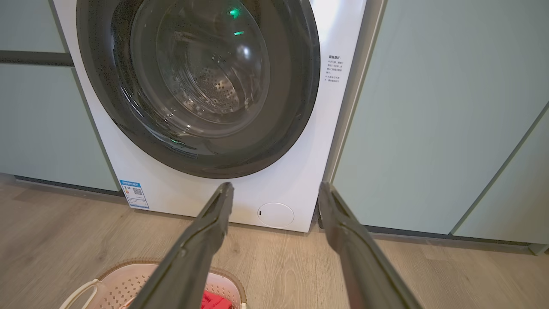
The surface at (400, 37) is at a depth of 15.6 inches.
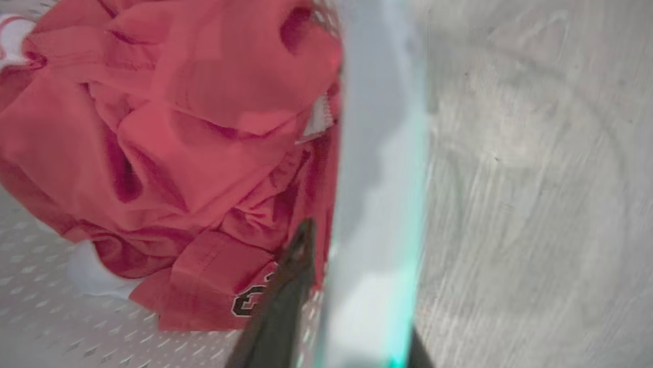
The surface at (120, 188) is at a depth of 7.0 inches.
